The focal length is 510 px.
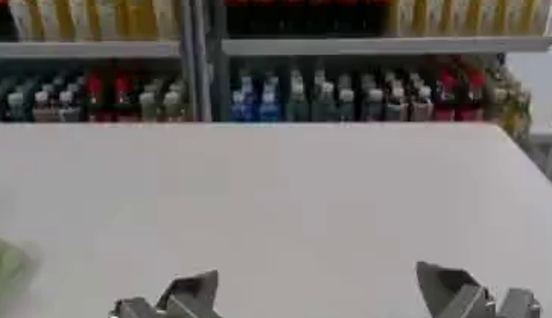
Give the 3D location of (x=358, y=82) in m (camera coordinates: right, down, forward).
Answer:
(0.252, -0.230, 1.525)

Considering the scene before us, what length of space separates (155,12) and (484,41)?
2.839ft

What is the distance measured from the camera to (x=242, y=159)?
23.02 inches

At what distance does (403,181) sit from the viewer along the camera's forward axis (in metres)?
0.528

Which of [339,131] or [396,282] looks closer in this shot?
[396,282]

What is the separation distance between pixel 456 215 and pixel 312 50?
0.938 metres

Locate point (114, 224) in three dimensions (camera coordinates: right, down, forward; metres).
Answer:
(-0.147, 0.060, 0.470)

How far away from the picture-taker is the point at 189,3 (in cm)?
122.3

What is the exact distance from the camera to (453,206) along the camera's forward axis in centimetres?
48.2

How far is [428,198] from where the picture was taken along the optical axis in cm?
49.8

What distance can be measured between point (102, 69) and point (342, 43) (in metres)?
0.738

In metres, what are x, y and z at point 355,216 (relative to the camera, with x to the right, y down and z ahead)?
(0.075, 0.054, 0.470)

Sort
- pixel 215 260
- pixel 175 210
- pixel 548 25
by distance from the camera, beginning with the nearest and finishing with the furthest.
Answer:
pixel 215 260 < pixel 175 210 < pixel 548 25

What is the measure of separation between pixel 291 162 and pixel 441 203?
0.175 meters

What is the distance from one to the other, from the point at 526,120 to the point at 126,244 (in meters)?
1.305

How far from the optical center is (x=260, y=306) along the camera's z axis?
36.8cm

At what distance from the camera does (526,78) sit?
1836 millimetres

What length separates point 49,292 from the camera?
15.27 inches

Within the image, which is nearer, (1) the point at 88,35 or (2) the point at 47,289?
(2) the point at 47,289

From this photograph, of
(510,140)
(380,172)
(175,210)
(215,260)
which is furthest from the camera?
(510,140)

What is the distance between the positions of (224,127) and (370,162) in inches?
8.11

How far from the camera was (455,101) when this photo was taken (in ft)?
4.575

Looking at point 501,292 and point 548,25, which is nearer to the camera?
point 501,292
